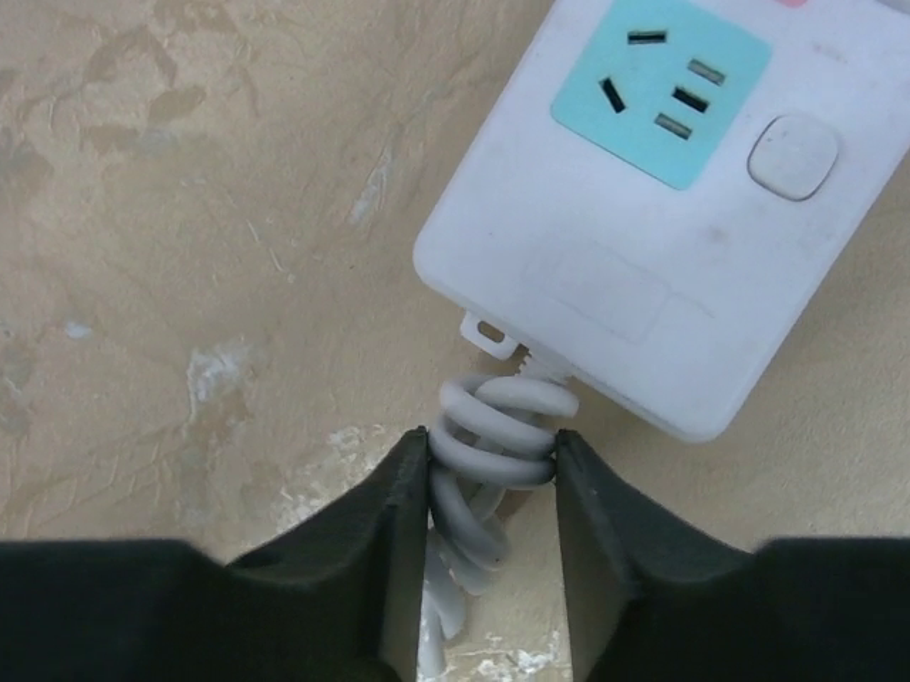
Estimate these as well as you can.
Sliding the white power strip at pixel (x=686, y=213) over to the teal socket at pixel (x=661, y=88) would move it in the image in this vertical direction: up.
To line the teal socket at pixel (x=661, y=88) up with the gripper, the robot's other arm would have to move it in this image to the left.
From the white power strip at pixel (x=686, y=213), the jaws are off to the left as seen in the photo.
